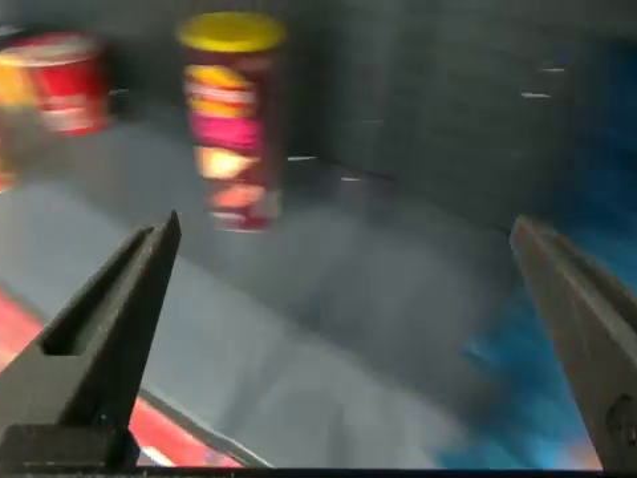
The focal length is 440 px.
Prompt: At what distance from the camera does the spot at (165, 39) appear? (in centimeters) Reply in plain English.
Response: 52.7 centimeters.

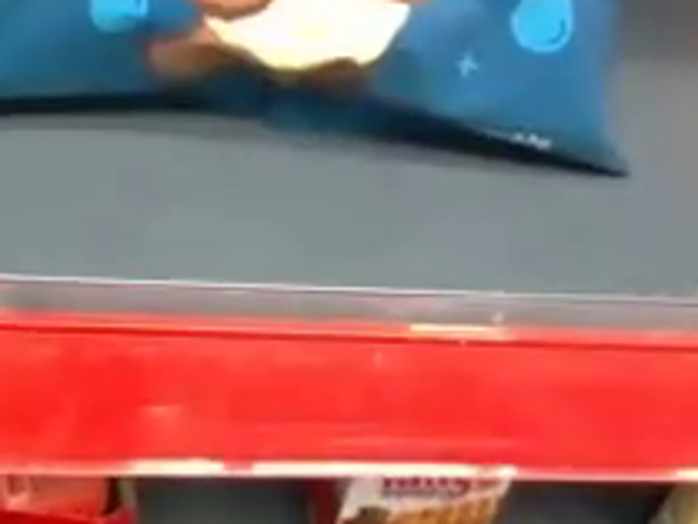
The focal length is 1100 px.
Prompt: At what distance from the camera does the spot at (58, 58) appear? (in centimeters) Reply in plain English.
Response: 27.6 centimeters.

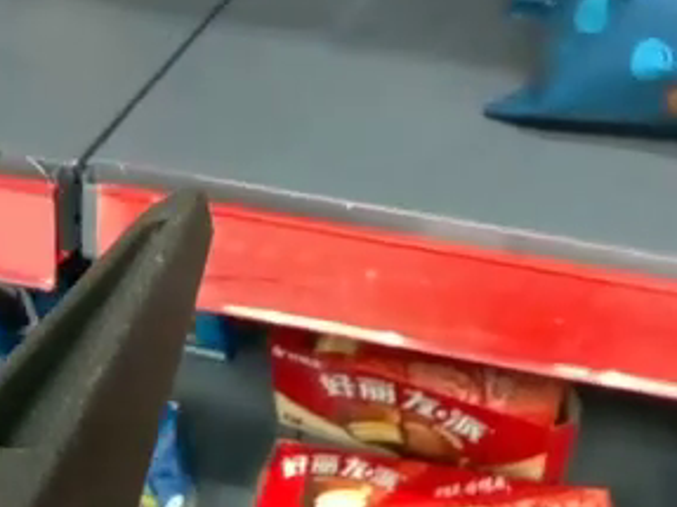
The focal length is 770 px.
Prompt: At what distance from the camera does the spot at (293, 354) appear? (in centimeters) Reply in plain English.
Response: 61.8 centimeters.

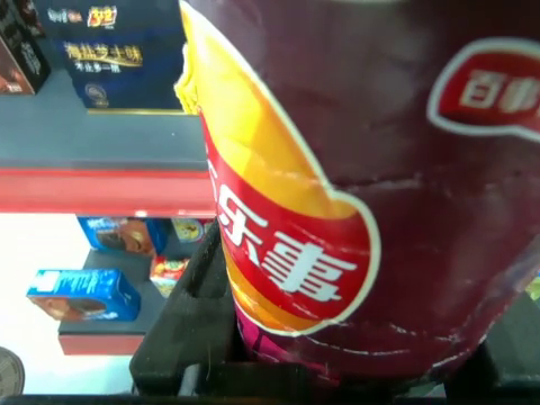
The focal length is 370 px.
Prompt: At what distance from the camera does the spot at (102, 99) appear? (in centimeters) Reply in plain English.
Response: 34.9 centimeters.

